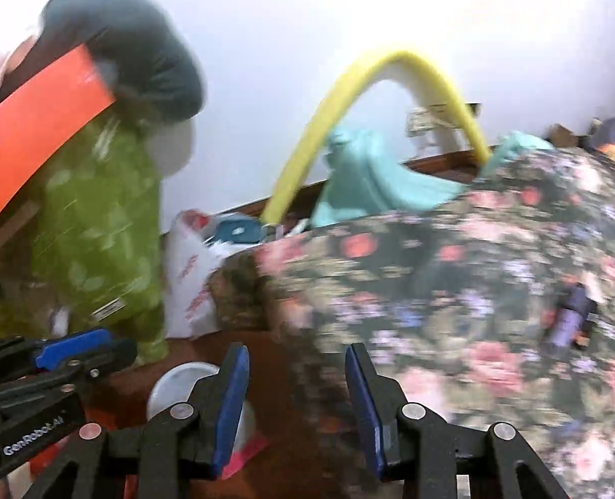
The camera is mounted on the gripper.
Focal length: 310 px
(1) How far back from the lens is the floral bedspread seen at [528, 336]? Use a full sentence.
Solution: The camera depth at the floral bedspread seen at [528, 336] is 21.3 cm.
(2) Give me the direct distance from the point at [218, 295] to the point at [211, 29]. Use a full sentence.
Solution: The 3D distance between the point at [218, 295] and the point at [211, 29] comes to 60.7 cm.
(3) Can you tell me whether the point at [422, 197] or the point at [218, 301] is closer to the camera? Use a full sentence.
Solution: Comparing the point at [422, 197] and the point at [218, 301], the smaller distance from the camera belongs to the point at [218, 301].
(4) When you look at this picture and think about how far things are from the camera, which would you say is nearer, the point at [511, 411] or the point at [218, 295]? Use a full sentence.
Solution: The nearer to the camera, of the point at [511, 411] and the point at [218, 295], is the point at [511, 411].
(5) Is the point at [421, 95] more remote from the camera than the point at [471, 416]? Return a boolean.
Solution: true
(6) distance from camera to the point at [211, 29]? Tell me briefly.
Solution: The depth of the point at [211, 29] is 56.3 cm.
